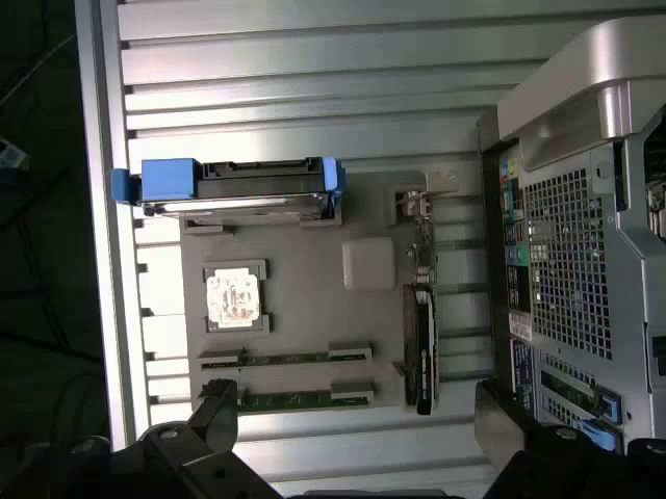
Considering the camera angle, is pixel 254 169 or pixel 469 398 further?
pixel 469 398

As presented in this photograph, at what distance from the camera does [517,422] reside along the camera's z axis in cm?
10.3

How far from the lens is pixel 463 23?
0.354 metres

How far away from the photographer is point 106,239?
348 mm

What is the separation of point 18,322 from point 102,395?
292 mm

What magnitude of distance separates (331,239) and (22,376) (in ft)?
3.756

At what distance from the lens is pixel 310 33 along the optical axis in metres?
0.355

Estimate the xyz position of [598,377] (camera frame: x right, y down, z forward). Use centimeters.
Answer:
(15.5, 7.2, 23.5)

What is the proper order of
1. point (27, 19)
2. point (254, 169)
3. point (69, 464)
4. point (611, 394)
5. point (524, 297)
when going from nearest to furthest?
1. point (69, 464)
2. point (254, 169)
3. point (611, 394)
4. point (524, 297)
5. point (27, 19)

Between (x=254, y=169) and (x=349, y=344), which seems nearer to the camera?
(x=254, y=169)

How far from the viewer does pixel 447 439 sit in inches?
14.19

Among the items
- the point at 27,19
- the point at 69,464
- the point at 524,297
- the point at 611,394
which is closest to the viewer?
the point at 69,464

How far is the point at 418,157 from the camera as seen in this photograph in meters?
0.358

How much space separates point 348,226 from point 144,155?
0.611 feet

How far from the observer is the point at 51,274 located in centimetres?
106.3

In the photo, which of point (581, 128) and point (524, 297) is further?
point (524, 297)

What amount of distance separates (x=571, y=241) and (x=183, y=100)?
0.322 meters

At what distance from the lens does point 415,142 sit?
1.173ft

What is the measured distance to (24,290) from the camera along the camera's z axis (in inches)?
41.83

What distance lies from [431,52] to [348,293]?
0.222 meters

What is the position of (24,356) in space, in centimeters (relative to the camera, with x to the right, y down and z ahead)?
(-81.2, 26.8, 106.9)

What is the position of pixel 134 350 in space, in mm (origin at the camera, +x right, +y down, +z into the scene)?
(-171, 83, 352)

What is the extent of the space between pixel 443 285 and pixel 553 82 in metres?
0.182
